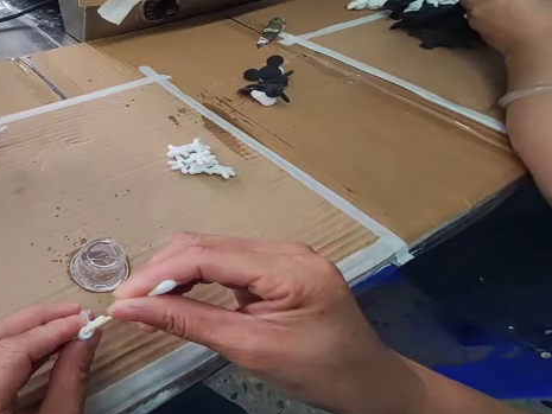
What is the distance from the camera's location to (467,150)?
0.47m

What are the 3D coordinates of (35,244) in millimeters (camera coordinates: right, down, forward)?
(-156, 44, 237)

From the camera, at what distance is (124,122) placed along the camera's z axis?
33.1cm

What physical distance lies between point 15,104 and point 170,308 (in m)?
0.30

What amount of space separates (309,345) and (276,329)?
0.01m

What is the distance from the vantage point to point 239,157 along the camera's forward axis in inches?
14.01

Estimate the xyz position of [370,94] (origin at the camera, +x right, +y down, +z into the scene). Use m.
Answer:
(0.101, -0.165, 0.488)

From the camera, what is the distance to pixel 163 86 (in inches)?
15.08

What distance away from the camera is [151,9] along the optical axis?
416 mm

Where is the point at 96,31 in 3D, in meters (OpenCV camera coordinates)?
(-0.193, -0.288, 0.394)

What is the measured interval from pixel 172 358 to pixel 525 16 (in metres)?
0.56

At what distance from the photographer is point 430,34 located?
0.59 m

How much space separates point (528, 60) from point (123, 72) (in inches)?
16.15

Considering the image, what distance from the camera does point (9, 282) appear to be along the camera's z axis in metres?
0.22

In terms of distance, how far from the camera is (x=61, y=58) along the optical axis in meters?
0.36

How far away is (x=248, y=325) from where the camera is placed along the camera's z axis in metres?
0.17
